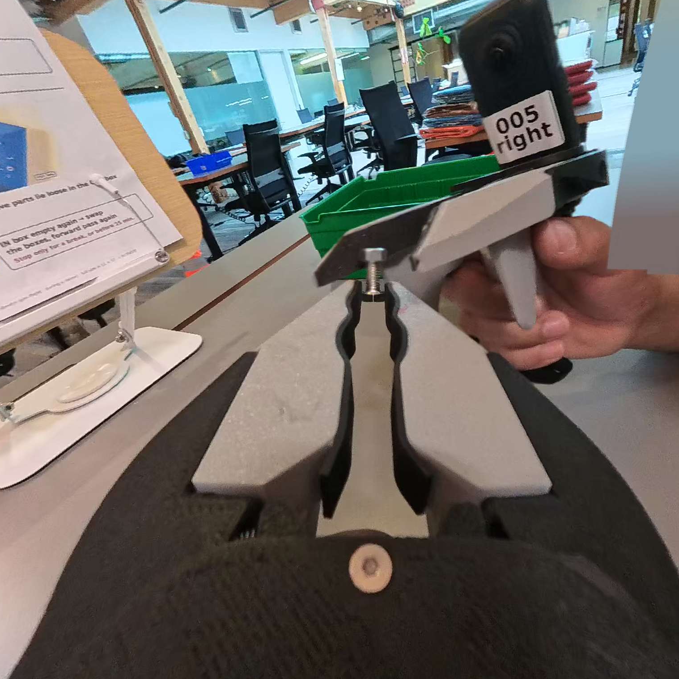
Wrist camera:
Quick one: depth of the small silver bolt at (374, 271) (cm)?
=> 13.2 centimeters
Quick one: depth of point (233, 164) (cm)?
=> 290.1 centimeters
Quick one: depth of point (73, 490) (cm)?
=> 32.6 centimeters
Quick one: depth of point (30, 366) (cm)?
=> 261.2 centimeters
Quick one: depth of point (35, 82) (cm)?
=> 33.7 centimeters
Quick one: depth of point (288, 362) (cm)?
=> 9.3 centimeters
